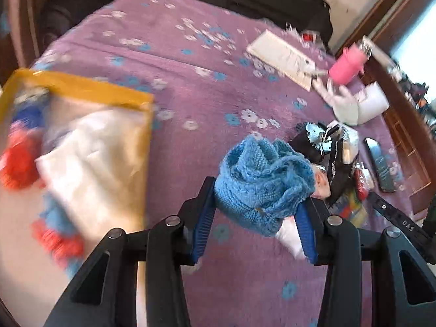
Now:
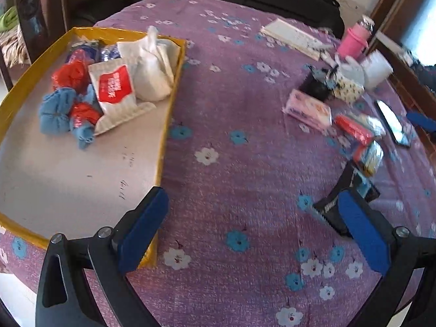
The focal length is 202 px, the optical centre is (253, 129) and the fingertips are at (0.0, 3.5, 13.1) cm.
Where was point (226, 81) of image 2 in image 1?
[202, 147]
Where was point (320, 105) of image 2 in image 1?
[317, 172]
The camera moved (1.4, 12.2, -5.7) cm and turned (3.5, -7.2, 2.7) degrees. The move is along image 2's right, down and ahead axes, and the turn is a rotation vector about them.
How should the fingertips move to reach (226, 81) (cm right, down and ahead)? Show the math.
Match in image 1: (202, 147)
Lens distortion: small
With the camera's turn undone = (202, 147) rotated by (-3.5, 7.2, -2.7) degrees = (229, 161)
Disparity in y = 161 - 81 = 80 px
Pixels from centre = 161 - 129 = 32 px
Depth = (focal length · move down - pixels from centre · move ahead) / disparity = (202 · 12.2 - 32 · (-5.7)) / 80 = (2464.4 - (-182.4)) / 80 = 2646.8 / 80 = 33.1 cm
Right of the camera ≈ -4.6 cm
Down from the camera ≈ -7.9 cm
Offset = (right, down, depth) - fingertips = (-4.6, -7.9, 33.1) - (0.0, 3.5, 13.1) = (-4.6, -11.4, 20.0) cm
If I closed now, would that point be between the fingertips? no
